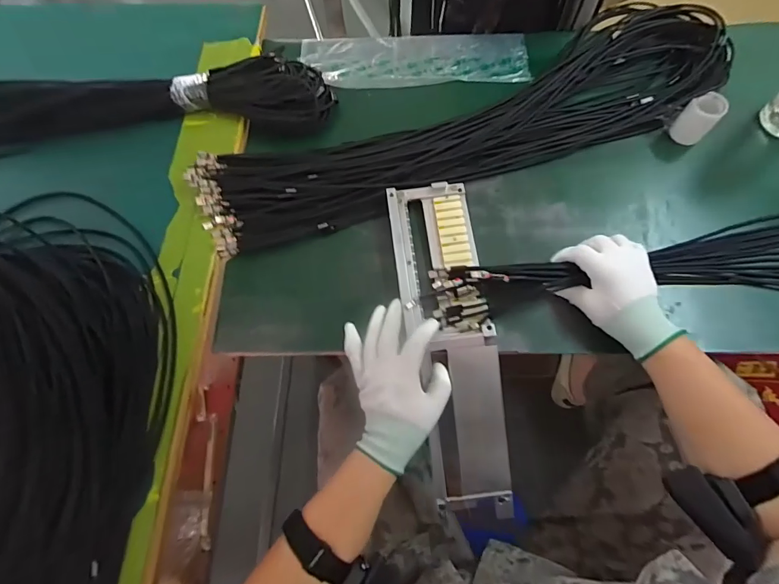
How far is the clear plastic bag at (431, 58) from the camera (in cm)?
62.4
